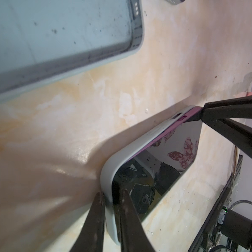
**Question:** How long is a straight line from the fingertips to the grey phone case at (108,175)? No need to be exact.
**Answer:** 2 centimetres.

